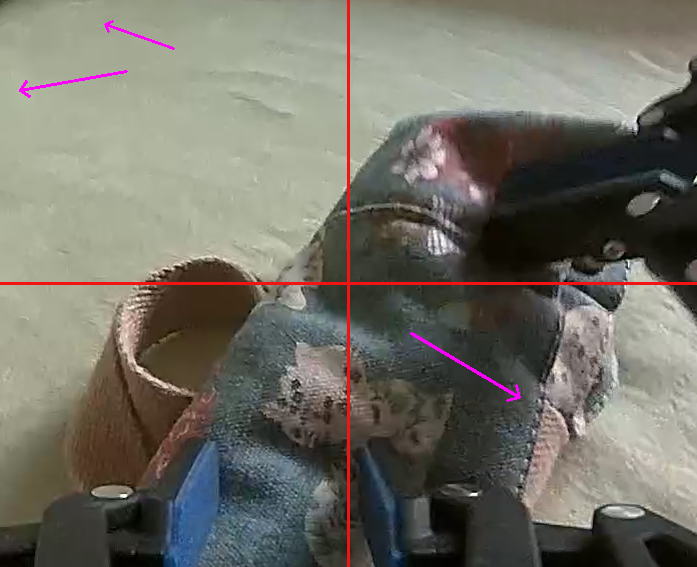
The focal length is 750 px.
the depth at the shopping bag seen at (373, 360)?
About 17.7 cm from the camera.

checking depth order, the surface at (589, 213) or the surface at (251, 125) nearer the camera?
The surface at (589, 213) is nearer.

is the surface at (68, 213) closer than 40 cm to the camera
Yes

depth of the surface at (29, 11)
Roughly 46.9 cm.

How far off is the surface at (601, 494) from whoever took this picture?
The depth is 21.2 cm.

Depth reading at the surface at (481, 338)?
18.3 cm or so.

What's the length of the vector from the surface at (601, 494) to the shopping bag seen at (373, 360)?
Looks like 9.0 cm.

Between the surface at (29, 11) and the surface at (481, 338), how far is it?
Straight line: 43.1 cm.

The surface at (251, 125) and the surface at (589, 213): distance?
~18.7 cm

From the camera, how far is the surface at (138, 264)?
Roughly 27.9 cm from the viewpoint.

